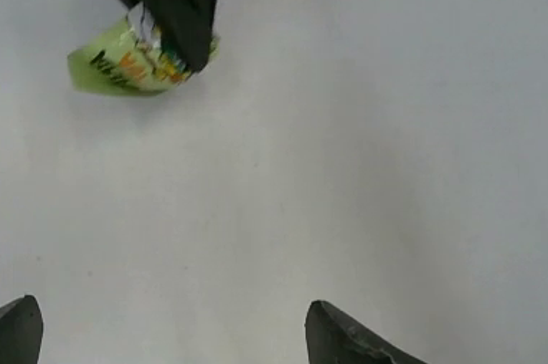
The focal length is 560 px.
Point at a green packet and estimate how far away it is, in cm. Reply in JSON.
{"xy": [125, 62], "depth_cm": 32.9}
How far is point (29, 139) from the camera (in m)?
0.412
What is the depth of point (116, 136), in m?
0.410
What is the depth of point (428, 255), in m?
0.381
